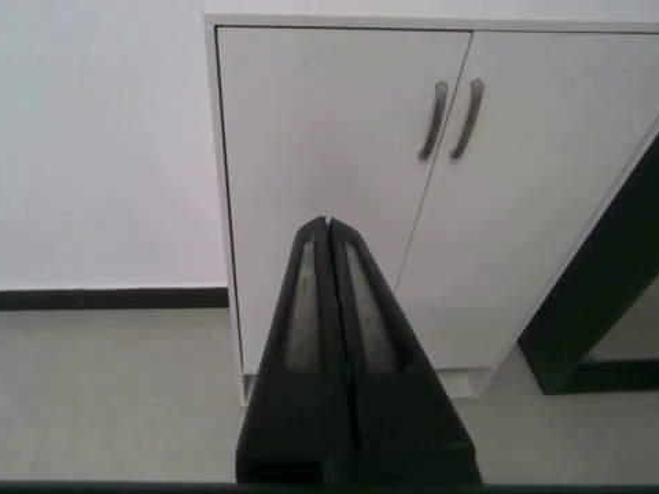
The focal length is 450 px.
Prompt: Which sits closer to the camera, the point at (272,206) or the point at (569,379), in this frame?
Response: the point at (272,206)

